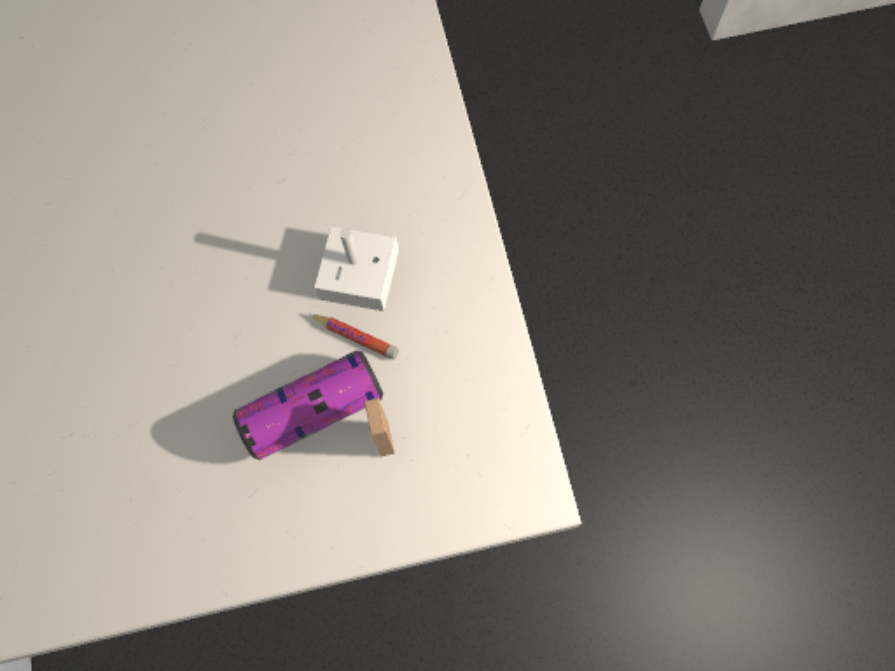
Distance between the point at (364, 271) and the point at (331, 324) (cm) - 6 cm
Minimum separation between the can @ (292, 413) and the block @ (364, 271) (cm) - 6 cm
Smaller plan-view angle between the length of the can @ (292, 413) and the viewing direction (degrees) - 66 degrees
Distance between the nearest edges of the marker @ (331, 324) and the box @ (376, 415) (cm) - 6 cm
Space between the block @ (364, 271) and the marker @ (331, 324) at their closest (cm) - 2 cm
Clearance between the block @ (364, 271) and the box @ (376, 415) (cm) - 12 cm
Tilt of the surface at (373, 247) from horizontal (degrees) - 0 degrees
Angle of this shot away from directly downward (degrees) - 20 degrees
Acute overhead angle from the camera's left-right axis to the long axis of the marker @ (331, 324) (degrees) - 26 degrees
